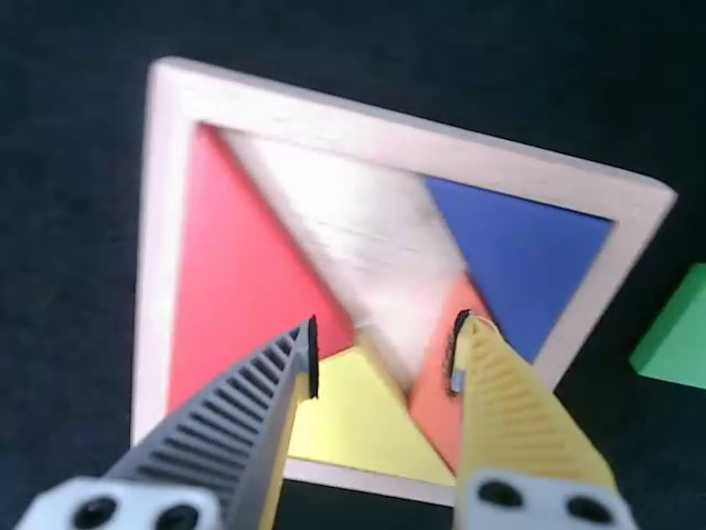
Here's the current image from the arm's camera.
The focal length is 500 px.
**The tray at (166, 199) is how far from the camera in inches?**
About 4.6 in.

**What's the distance from my viewpoint to point (94, 112) in inches?**
About 4.5 in.

**I want to know how far point (600, 214) is from the tray at (166, 199). (in inches)**
About 3.9 in.

**what is distance of point (22, 116) to the camera
(in inches)**
About 4.6 in.

**Estimate the distance from the camera to point (600, 214). (in inches)**
About 4.5 in.

**At what distance from the camera does point (131, 65) appear in inches?**
About 4.3 in.

**Any idea how far point (104, 89) is from point (118, 126) in inches?**
About 0.3 in.

